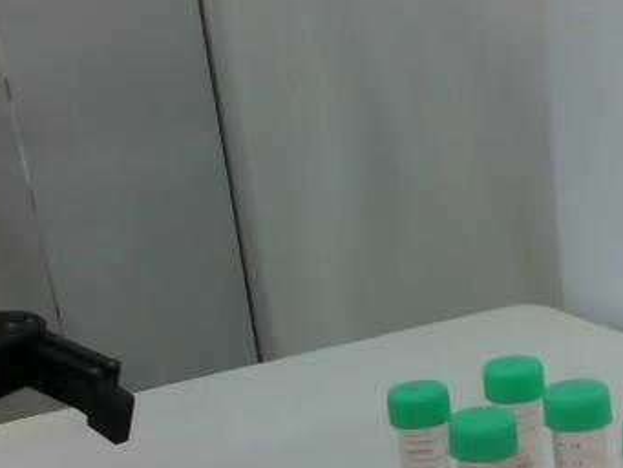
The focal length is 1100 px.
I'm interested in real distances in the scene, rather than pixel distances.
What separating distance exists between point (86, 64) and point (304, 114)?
459 millimetres

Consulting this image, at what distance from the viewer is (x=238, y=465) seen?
0.65 meters

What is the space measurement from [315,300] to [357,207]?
0.824 ft

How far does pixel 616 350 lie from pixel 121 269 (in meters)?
1.28

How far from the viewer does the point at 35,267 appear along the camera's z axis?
6.294 ft

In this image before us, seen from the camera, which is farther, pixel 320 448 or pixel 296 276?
pixel 296 276

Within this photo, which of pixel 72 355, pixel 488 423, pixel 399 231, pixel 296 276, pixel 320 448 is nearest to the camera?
pixel 488 423

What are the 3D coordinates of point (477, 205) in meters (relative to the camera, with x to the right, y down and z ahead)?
(0.180, -0.031, 1.198)

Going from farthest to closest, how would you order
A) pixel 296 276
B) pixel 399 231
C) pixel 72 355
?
pixel 296 276 > pixel 399 231 > pixel 72 355

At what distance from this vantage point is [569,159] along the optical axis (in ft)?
2.74

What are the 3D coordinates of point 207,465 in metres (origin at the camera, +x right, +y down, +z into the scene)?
(-0.062, 0.138, 0.656)

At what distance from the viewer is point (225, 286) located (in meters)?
1.96

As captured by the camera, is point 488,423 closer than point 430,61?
Yes

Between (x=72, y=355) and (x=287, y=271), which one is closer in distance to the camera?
(x=72, y=355)

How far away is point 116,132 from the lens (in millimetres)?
1870

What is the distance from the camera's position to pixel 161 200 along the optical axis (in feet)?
6.26

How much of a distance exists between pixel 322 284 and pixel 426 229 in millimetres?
349

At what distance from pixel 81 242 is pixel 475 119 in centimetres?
94.5

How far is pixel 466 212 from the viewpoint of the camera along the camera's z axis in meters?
1.22

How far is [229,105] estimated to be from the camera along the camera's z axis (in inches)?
71.48

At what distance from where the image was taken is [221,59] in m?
1.80

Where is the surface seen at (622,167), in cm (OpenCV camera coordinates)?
(21.8, -4.7, 77.9)

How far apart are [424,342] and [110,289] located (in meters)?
1.18
